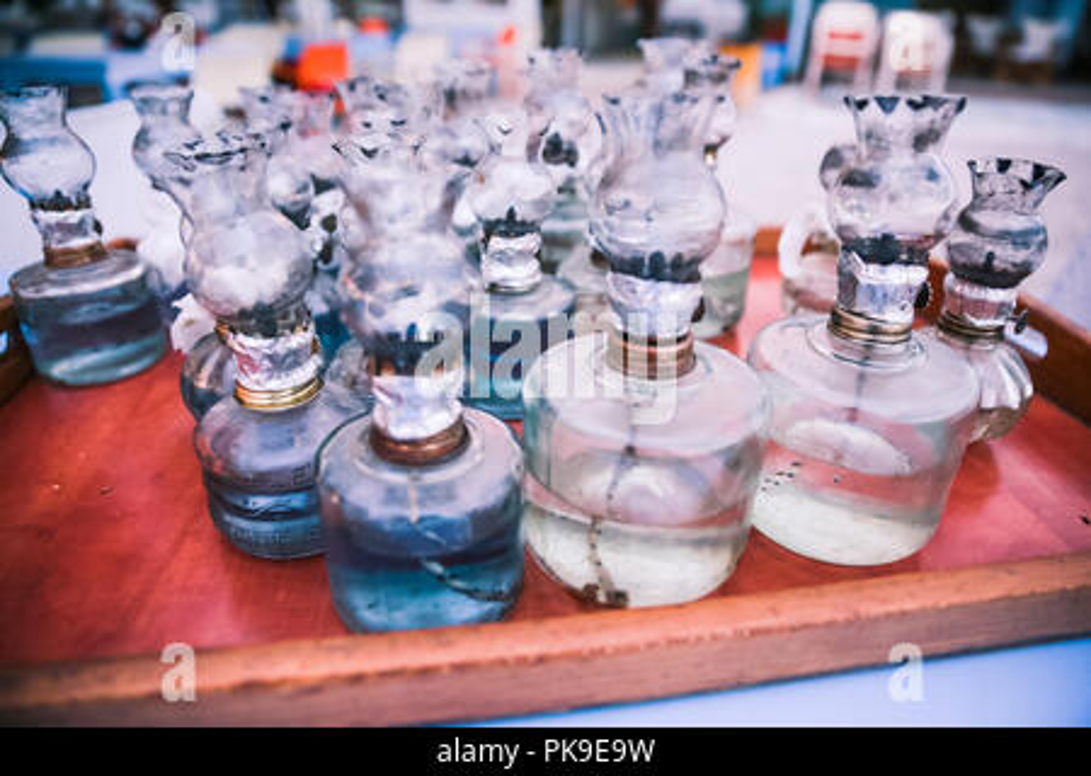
1. How long is the glass oil lamp at x=646, y=386 from one end to the other? (Unit: cm) Number only.
20.7
2. What width must the gripper clear to close on the glass oil lamp at x=646, y=386? (Unit: cm) Number only.
9.5
3. What depth does the camera see the glass bottle base at x=427, y=588 at? (Unit: cm) Number only.
39.9
4. What size is the glass bottle base at x=427, y=588 along its longest edge? (Unit: cm) Number only.
7.5
